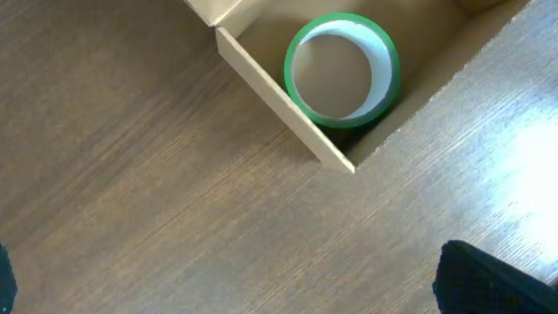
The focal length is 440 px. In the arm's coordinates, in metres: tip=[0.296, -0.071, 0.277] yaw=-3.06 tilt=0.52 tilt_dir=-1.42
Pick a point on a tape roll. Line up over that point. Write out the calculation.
Tape roll: pixel (341, 66)
Going straight down, the gripper lands at: (241, 168)
Offset right in the picture ≈ 0.088 m
Offset up in the picture ≈ 0.092 m
Picture right, in the arm's axes = (cos(yaw), sin(yaw)) = (cos(-3.06), sin(-3.06)) = (-0.997, -0.082)
Picture up, in the arm's axes = (-sin(yaw), cos(yaw)) = (0.082, -0.997)
Move = offset right · picture right + offset up · picture up = 0.088 · (-0.997, -0.082) + 0.092 · (0.082, -0.997) = (-0.080, -0.099) m
Target = tip + move = (0.296, -0.071) + (-0.080, -0.099) = (0.216, -0.170) m
Length of the move = √((-0.080)² + (-0.099)²) = 0.127 m
Lined up before moving (within 0.02 m)? 0.127 ≥ 0.02, so no
